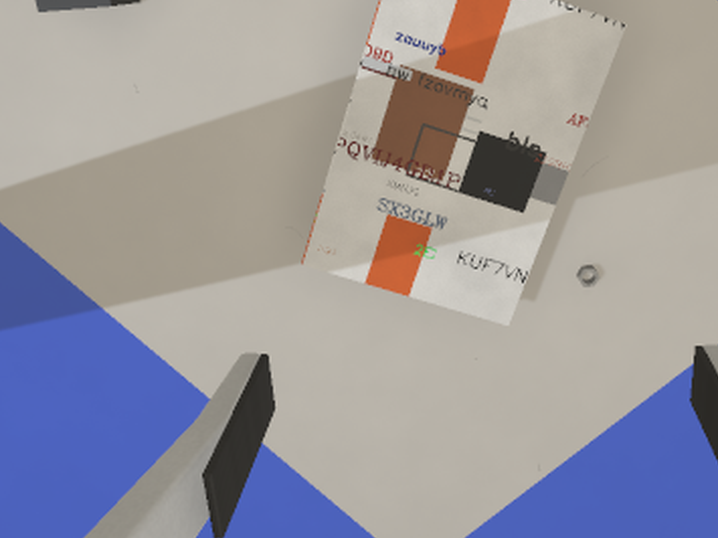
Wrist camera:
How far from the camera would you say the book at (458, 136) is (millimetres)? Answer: 427 millimetres
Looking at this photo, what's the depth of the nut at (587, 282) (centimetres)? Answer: 48.2 centimetres
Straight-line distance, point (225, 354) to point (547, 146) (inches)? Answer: 10.6 inches
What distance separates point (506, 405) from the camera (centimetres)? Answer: 53.2 centimetres
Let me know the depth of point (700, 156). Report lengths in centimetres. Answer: 44.3 centimetres
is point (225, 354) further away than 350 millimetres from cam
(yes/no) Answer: Yes
